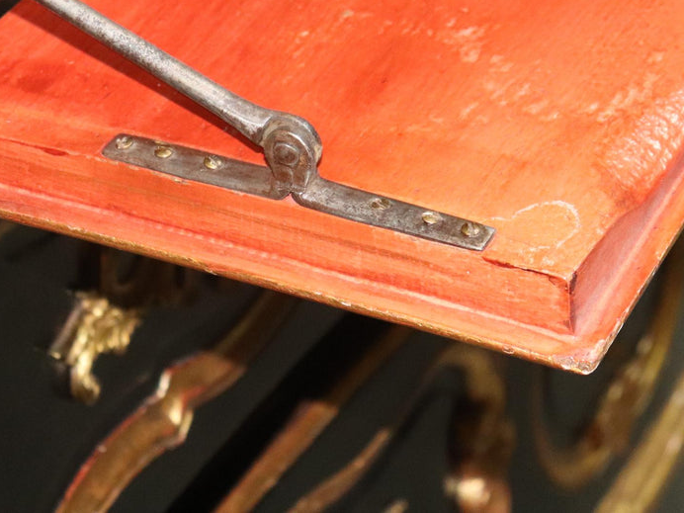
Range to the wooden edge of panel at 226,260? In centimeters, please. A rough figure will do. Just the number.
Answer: 89
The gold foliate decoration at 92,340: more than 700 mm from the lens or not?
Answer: yes
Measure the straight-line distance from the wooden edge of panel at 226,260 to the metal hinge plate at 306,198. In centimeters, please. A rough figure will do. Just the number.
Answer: 4
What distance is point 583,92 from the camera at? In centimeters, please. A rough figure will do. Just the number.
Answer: 92
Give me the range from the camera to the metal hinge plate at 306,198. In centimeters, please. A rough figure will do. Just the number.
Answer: 87
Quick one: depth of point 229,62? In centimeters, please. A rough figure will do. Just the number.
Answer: 95
